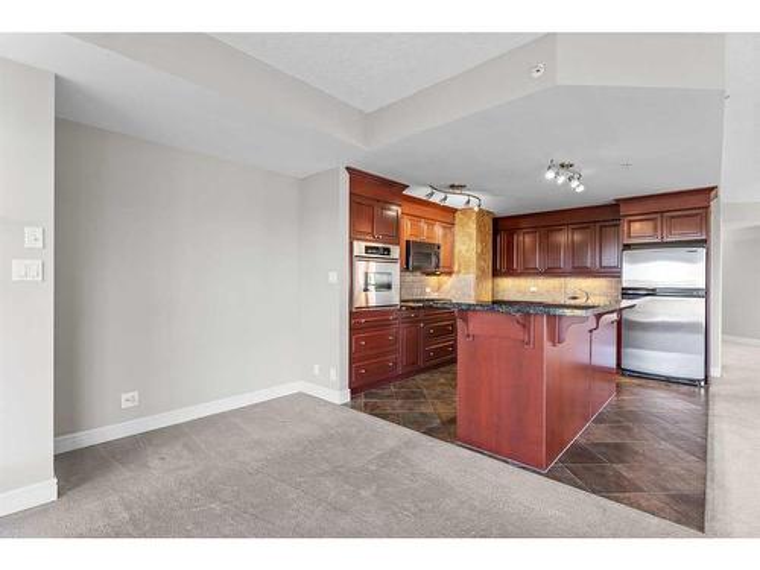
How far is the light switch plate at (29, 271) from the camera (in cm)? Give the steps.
Edge pixels: (11, 270), (43, 270)
True size ≈ 18.3 cm
Size in pixels = 43 − 11 = 32 px
Focal length ≈ 380 px
Distance = focal length × true size / size in pixels = 380 × 18.3 / 32 = 217.3 cm
